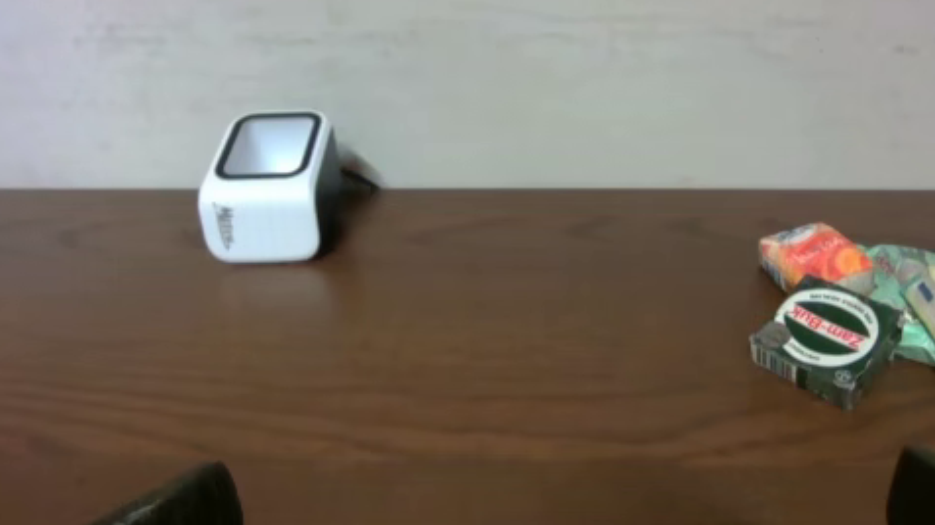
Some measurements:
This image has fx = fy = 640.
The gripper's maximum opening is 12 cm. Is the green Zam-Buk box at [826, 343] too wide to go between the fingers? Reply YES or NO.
NO
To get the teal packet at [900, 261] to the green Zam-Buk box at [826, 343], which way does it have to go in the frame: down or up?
Down
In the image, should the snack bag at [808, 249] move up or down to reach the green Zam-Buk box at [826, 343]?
Down
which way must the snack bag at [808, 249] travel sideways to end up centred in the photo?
Left
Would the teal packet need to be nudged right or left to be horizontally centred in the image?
Left
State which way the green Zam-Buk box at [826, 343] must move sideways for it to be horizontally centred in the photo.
Left
